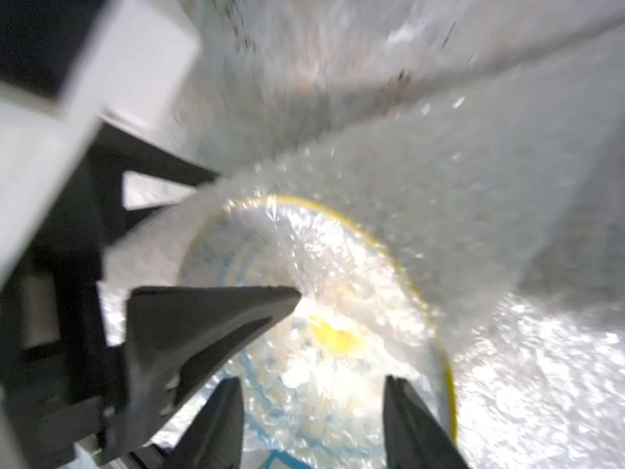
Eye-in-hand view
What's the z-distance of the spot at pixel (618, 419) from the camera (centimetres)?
Somewhere near 13 cm.
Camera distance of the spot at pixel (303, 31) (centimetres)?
16 cm.
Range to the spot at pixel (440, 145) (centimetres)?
That's 14 cm.
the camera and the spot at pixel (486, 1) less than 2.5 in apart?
No.
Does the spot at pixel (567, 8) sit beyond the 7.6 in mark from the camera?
No.
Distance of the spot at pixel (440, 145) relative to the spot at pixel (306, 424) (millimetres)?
Somewhere around 135 mm.
